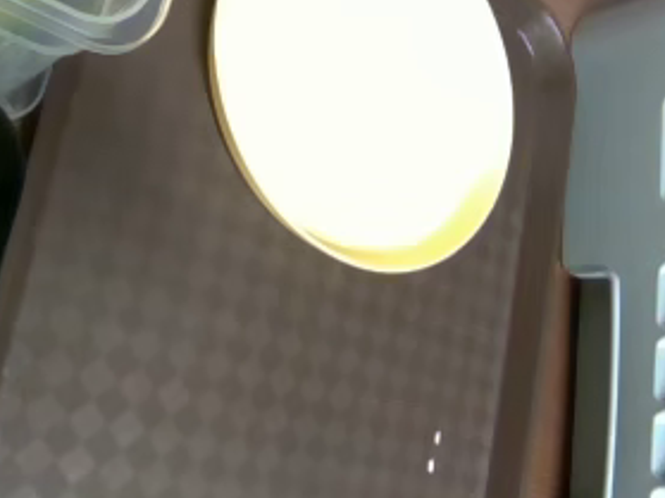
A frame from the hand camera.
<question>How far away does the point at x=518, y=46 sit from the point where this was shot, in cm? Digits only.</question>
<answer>48.1</answer>
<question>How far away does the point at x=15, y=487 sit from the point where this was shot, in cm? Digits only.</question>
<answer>26.9</answer>
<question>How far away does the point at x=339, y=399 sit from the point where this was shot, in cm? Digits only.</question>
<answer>37.1</answer>
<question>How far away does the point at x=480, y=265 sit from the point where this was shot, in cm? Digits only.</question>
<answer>44.2</answer>
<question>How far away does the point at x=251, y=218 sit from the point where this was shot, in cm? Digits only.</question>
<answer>34.9</answer>
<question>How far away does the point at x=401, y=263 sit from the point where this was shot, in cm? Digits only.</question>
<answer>38.9</answer>
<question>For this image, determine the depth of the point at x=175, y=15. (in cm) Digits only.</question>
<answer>33.5</answer>
